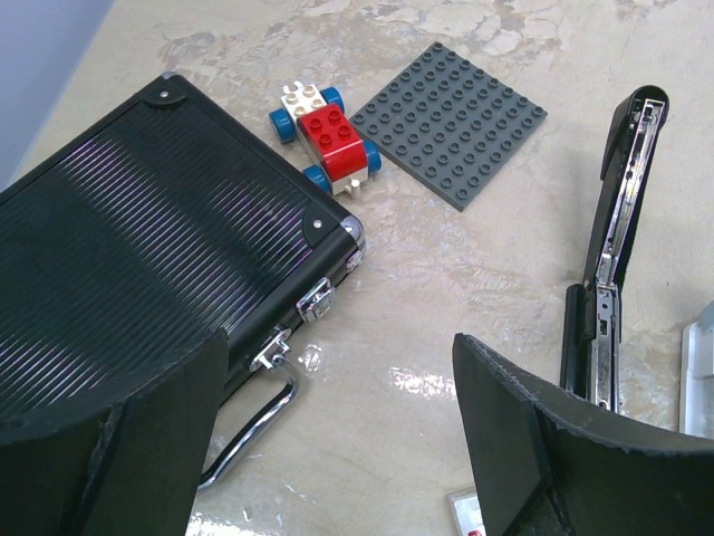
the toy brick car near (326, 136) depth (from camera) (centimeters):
32.6
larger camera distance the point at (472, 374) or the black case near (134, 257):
black case near (134, 257)
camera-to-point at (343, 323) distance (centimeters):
32.5
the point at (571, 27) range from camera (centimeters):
43.3
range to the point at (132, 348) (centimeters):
25.4
